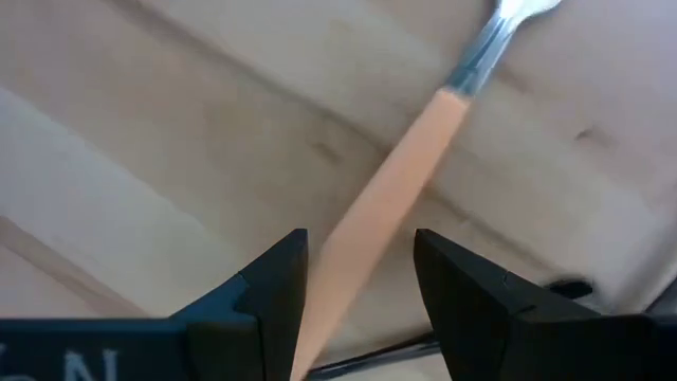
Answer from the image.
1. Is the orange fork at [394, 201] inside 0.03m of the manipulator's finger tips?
Yes.
